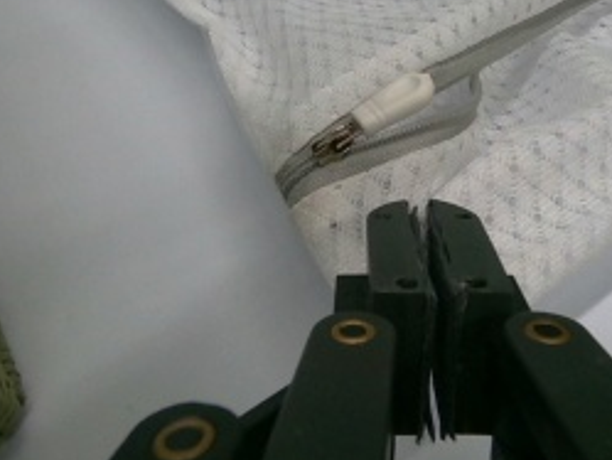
How far away does the spot at (136, 232) sit from the point where this was shot? Answer in a sentence. It's 151 mm away.
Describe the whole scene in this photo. A black gripper with its jaws together reaches in from the bottom of the view over a pale, smooth surface. Beyond it lies white, textured mesh-like fabric with a grey zipper that has a metal slider and a white pull. Part of a green object shows at the left edge.
I need to know: is the spot at (482, 52) nearer the camera than the zipper located at (340, 143) is? Answer yes or no. No
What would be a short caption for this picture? Gripper near a zipper on white fabric
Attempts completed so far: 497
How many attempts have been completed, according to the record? 497 attempts
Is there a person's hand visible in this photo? No, no hand can be seen.
